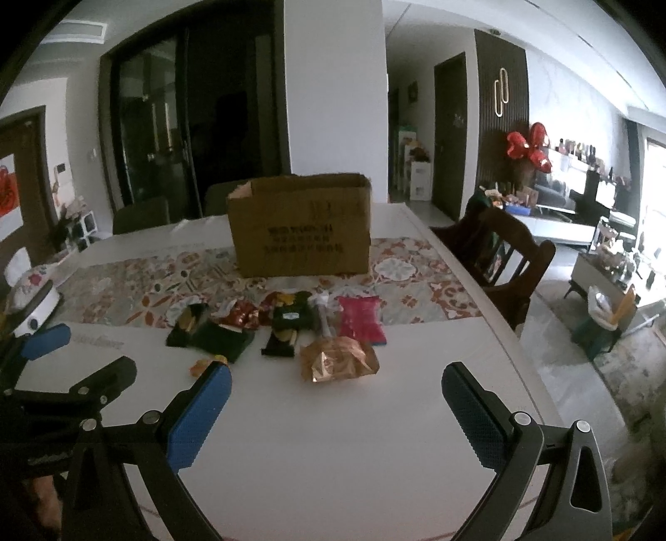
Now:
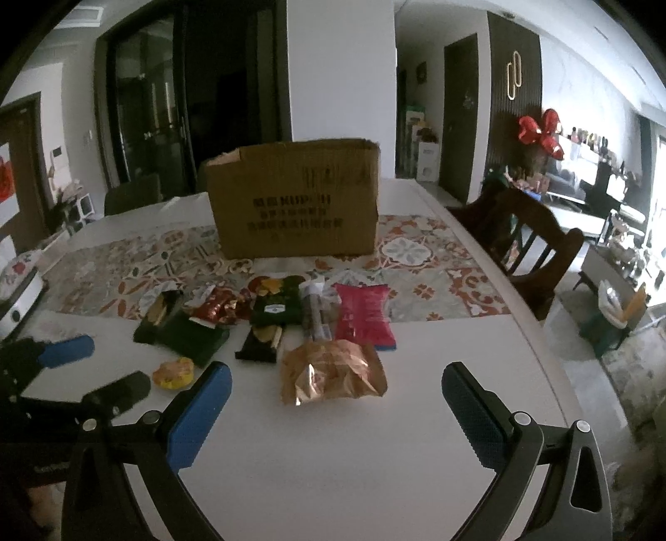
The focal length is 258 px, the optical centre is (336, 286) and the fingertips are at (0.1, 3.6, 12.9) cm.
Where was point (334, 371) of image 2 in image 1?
[341, 356]
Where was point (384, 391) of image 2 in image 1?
[377, 369]
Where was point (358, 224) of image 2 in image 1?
[355, 249]
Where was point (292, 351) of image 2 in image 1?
[307, 347]
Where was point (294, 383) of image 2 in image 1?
[311, 366]
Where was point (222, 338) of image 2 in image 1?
[248, 340]
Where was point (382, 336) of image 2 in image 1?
[375, 335]
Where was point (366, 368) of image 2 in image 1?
[363, 355]
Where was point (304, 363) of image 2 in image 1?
[317, 352]
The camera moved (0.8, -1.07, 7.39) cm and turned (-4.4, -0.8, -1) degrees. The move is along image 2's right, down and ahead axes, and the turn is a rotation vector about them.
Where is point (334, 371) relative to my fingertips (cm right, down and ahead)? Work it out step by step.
In image 1: (341, 356)
Lens distortion: small
With the camera's turn undone = (341, 356) rotated by (4.4, 0.8, 1) degrees = (343, 335)
Shift in y = 335 - 371 = -36 px
Pixels from centre = 335 - 286 = 49 px
Depth = (focal length * move down - pixels from centre * move ahead) / shift = (258 * (-1.07) - 49 * 7.39) / (-36) = (-276.06 - 362.11) / (-36) = -638.17 / (-36) = 17.7 cm
Right of the camera ≈ -0.1 cm
Down from the camera ≈ 6.1 cm
Offset = (right, down, depth) - fingertips = (-0.1, 6.1, 17.7) - (0.1, 3.6, 12.9) = (-0.2, 2.5, 4.8) cm
Would closing now pinch that exact spot? no
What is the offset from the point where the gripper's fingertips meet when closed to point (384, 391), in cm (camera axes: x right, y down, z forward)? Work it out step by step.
In image 1: (377, 369)
Lens distortion: small
With the camera's turn undone = (377, 369) rotated by (4.4, 0.8, 1) degrees = (379, 348)
Shift in y = 348 - 391 = -43 px
Pixels from centre = 348 - 286 = 62 px
Depth = (focal length * move down - pixels from centre * move ahead) / shift = (258 * (-1.07) - 62 * 7.39) / (-43) = (-276.06 - 458.18) / (-43) = -734.24 / (-43) = 17.1 cm
Right of the camera ≈ 3.4 cm
Down from the camera ≈ 7.5 cm
Offset = (right, down, depth) - fingertips = (3.4, 7.5, 17.1) - (0.1, 3.6, 12.9) = (3.3, 3.9, 4.2) cm
Would closing now pinch that exact spot? no
